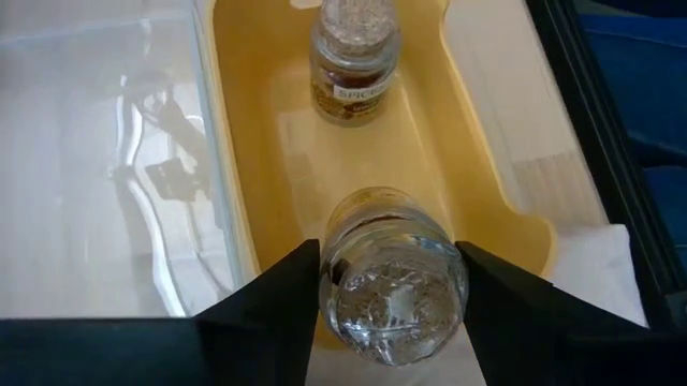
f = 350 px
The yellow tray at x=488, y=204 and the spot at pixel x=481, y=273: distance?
About 78 mm.
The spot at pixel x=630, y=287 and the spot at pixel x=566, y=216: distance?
About 45 mm.
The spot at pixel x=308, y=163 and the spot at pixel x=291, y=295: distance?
About 118 mm.
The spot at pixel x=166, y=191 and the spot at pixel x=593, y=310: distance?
About 178 mm.
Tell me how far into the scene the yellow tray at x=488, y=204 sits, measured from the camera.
The camera is 153 mm from the yellow tray at x=488, y=204.
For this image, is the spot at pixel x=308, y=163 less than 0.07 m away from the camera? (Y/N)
N
